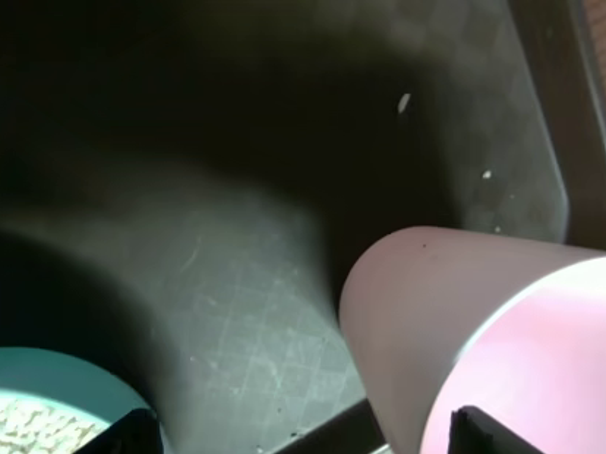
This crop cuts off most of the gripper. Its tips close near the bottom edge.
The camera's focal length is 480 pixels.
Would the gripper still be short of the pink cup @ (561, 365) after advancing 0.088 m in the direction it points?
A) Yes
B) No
B

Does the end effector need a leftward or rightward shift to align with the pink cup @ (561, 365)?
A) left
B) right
B

